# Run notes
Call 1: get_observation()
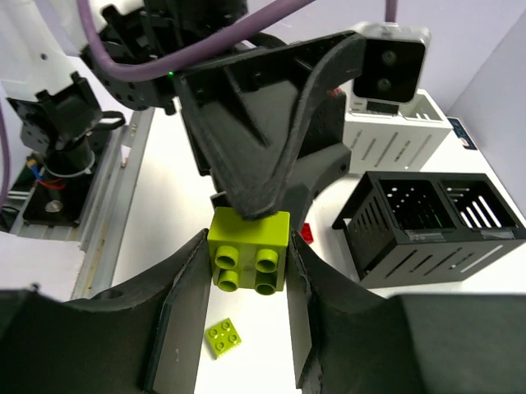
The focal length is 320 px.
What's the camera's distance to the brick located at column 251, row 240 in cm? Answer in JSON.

{"value_cm": 12.3}

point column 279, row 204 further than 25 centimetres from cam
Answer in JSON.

{"value": false}

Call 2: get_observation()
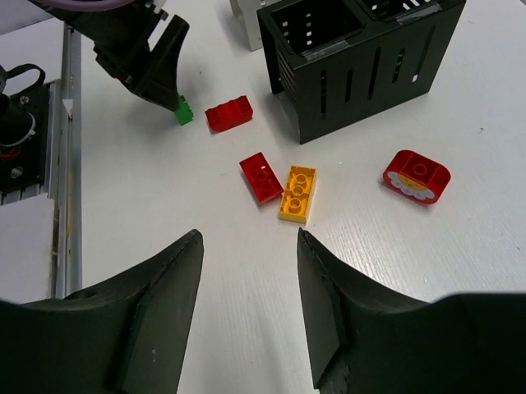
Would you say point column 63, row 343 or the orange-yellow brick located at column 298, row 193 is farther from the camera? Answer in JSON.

{"value": "orange-yellow brick located at column 298, row 193"}

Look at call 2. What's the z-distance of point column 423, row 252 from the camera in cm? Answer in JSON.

{"value_cm": 34.6}

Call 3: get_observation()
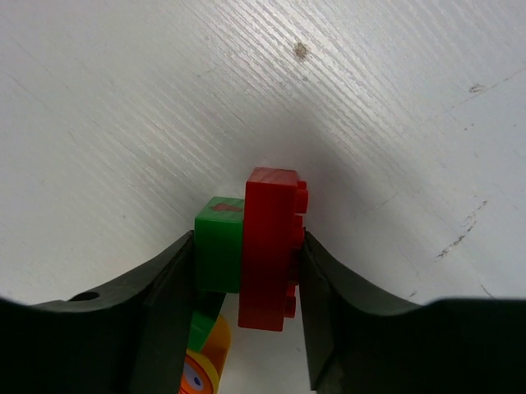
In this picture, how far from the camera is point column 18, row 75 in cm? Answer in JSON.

{"value_cm": 14.7}

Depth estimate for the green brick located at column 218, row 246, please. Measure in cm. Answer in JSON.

{"value_cm": 12.7}

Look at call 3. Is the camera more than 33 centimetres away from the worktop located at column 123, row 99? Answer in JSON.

{"value": false}

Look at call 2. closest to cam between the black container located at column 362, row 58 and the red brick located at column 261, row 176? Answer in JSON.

{"value": "black container"}

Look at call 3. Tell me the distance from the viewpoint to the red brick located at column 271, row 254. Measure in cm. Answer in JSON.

{"value_cm": 12.5}

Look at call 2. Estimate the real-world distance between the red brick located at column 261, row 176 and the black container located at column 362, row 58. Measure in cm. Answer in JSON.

{"value_cm": 17.2}

